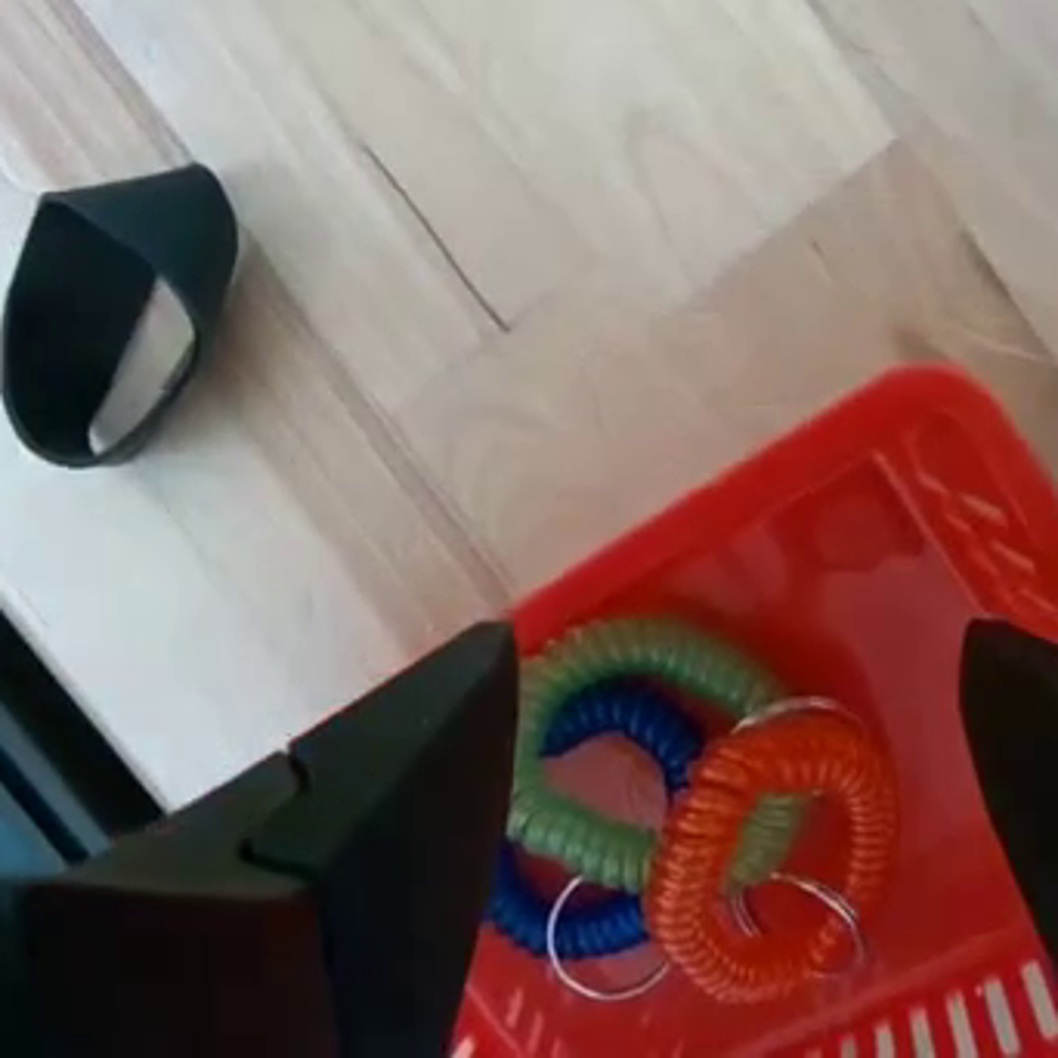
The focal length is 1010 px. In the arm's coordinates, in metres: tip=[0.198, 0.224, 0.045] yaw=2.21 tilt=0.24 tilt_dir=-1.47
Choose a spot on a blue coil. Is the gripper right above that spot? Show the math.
Blue coil: pixel (623, 706)
Going straight down, the gripper lands at: (795, 532)
Offset right in the picture ≈ -0.026 m
Offset up in the picture ≈ -0.029 m
Picture right, in the arm's axes = (cos(yaw), sin(yaw)) = (cos(2.21), sin(2.21)) = (-0.597, 0.803)
Picture up, in the arm's axes = (-sin(yaw), cos(yaw)) = (-0.803, -0.597)
Move = offset right · picture right + offset up · picture up = -0.026 · (-0.597, 0.803) + (-0.029) · (-0.803, -0.597) = (0.039, -0.004) m
Goal = tip + move = (0.198, 0.224) + (0.039, -0.004) = (0.237, 0.220) m
Length of the move = √(0.039² + (-0.004)²) = 0.039 m
Lined up (within 0.02 m)? 0.039 ≥ 0.02, so no
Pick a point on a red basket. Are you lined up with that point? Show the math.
Red basket: pixel (880, 533)
Going straight down, the gripper lands at: (795, 532)
Offset right in the picture ≈ 0.014 m
Offset up in the picture ≈ 0.000 m
Picture right, in the arm's axes = (cos(yaw), sin(yaw)) = (cos(2.21), sin(2.21)) = (-0.597, 0.803)
Picture up, in the arm's axes = (-sin(yaw), cos(yaw)) = (-0.803, -0.597)
Move = offset right · picture right + offset up · picture up = 0.014 · (-0.597, 0.803) + 0.000 · (-0.803, -0.597) = (-0.008, 0.011) m
Goal = tip + move = (0.198, 0.224) + (-0.008, 0.011) = (0.190, 0.235) m
Length of the move = √((-0.008)² + 0.011²) = 0.014 m
Lined up (within 0.02 m)? 0.014 < 0.02, so yes
